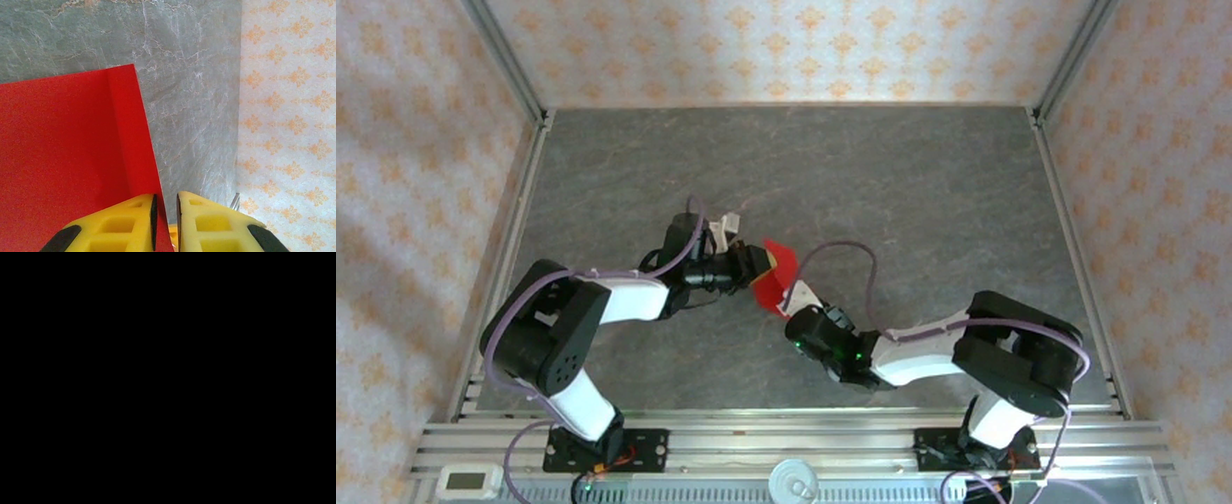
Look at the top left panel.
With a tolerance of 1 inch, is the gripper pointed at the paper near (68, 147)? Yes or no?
no
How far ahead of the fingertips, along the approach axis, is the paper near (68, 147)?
roughly 3.0 centimeters
